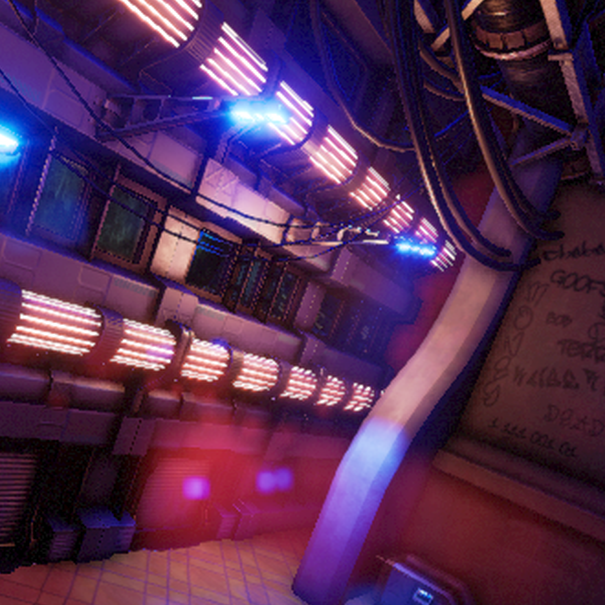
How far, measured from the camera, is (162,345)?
32.4 ft

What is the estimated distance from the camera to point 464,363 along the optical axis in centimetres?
1382

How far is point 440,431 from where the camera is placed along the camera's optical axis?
14633 millimetres

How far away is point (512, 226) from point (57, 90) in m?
10.2

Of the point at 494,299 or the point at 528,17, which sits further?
the point at 494,299

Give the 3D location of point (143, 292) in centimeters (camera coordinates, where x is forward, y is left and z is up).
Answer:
(998, 275, 14)

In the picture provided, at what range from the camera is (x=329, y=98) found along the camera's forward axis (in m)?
12.9

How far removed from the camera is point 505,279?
47.3 feet

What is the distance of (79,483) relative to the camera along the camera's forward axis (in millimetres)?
9916

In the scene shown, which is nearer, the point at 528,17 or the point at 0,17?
the point at 0,17

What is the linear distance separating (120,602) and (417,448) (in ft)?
24.6

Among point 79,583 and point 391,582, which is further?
point 391,582

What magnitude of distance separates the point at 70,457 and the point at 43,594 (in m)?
2.50

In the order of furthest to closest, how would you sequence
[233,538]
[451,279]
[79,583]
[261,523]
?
[451,279] → [261,523] → [233,538] → [79,583]

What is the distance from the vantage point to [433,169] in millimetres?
9753

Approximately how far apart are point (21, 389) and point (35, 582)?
11.0 ft

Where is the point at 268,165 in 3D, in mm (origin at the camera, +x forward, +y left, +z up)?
(12431, 774, 2610)

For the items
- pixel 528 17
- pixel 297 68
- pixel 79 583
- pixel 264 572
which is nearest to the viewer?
pixel 79 583

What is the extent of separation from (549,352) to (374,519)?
6010mm

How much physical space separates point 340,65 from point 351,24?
0.85 metres

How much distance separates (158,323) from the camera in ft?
33.6

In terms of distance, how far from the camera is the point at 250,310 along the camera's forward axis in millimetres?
13353

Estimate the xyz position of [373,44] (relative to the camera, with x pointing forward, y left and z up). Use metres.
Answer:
(14.04, -1.33, 5.27)
